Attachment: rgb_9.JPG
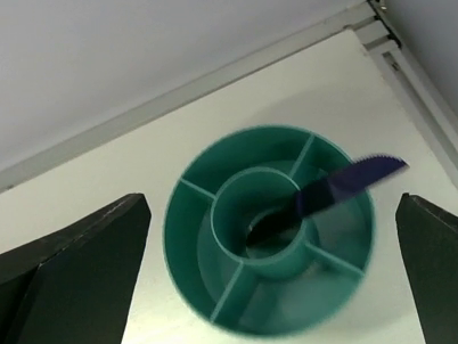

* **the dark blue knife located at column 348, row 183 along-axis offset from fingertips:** 4.9 cm.
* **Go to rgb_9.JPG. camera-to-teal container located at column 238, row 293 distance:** 31.7 cm.
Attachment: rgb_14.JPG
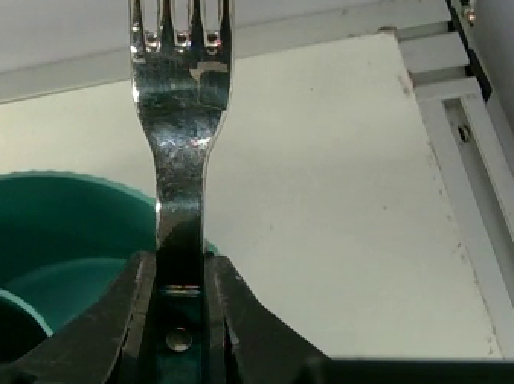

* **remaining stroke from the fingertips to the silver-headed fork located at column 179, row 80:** 2.9 cm.
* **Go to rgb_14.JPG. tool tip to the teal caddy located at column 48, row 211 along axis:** 4.6 cm.
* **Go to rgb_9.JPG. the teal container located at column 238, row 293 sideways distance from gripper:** Left: 2.2 cm.
